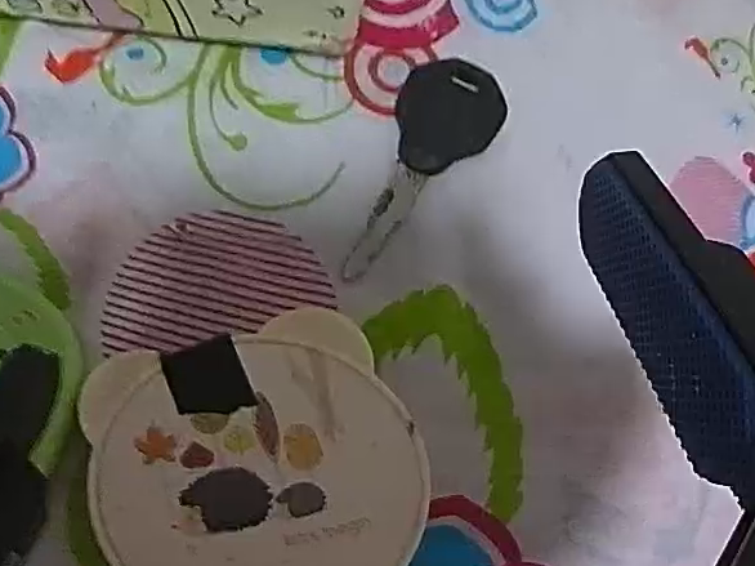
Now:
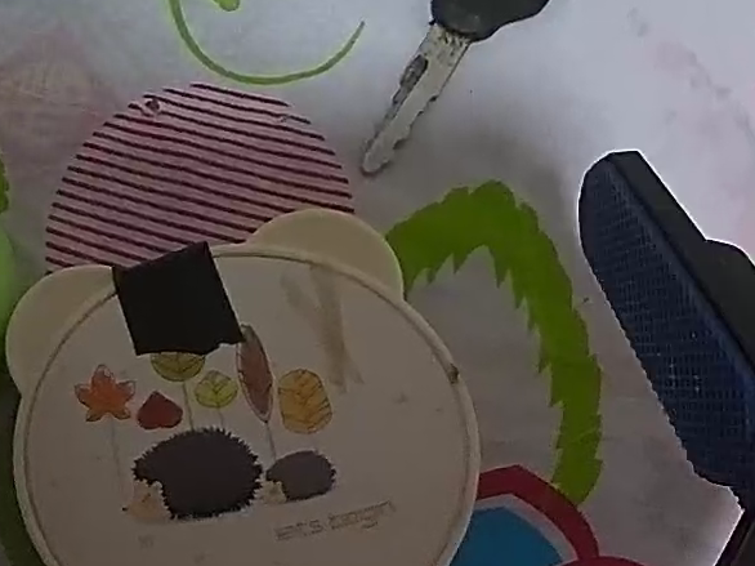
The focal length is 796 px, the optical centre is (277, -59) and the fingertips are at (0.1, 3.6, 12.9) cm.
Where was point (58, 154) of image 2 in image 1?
[108, 264]
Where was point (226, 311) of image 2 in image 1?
[244, 383]
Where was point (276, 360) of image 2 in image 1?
[282, 417]
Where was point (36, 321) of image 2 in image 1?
[102, 392]
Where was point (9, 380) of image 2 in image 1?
[82, 435]
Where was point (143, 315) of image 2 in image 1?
[183, 386]
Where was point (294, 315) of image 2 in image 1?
[295, 385]
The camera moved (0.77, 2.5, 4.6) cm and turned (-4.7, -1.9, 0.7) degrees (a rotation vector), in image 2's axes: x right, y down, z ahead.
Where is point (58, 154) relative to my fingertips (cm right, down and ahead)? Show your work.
Match in image 1: (108, 264)
Lens distortion: large, but it has little effect on this depth
With the camera's turn undone = (108, 264) rotated by (4.7, 1.9, -0.7) degrees = (143, 190)
Shift in x = 143 - 58 = 85 px
Pixels from centre = 143 - 277 = -134 px
Depth = (focal length * move right - pixels from centre * move ahead) / shift = (796 * 0.77 - (-134) * 4.6) / 85 = (612.92 - (-616.4)) / 85 = 1229.32 / 85 = 14.5 cm
Right of the camera ≈ -4.2 cm
Down from the camera ≈ 4.1 cm
From the fingertips = (right, down, depth) - fingertips = (-4.2, 4.1, 14.5) - (0.1, 3.6, 12.9) = (-4.3, 0.5, 1.6) cm
Between the fingers? maybe
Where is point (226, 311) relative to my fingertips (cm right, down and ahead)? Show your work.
Match in image 1: (244, 383)
Lens distortion: large, but it has little effect on this depth
With the camera's turn undone = (244, 383) rotated by (4.7, 1.9, -0.7) degrees = (276, 301)
Shift in x = 276 - 226 = 50 px
Pixels from centre = 276 - 277 = -1 px
Depth = (focal length * move right - pixels from centre * move ahead) / shift = (796 * 0.77 - (-1) * 4.6) / 50 = (612.92 - (-4.6)) / 50 = 617.52 / 50 = 12.4 cm
Right of the camera ≈ -0.9 cm
Down from the camera ≈ 6.2 cm
From the fingertips = (right, down, depth) - fingertips = (-0.9, 6.2, 12.4) - (0.1, 3.6, 12.9) = (-1.0, 2.6, -0.5) cm
Between the fingers? no
